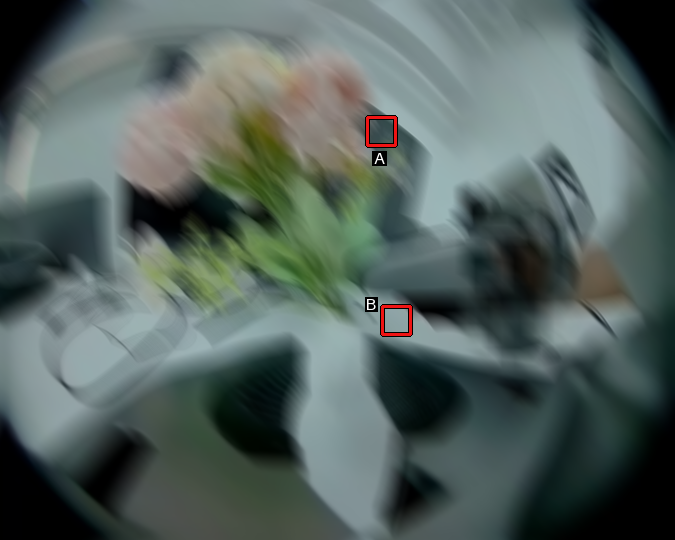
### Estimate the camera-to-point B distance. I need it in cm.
Around 34.3 centimeters.

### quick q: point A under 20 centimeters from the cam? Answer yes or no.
No.

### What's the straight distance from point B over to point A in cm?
Around 42.1 centimeters.

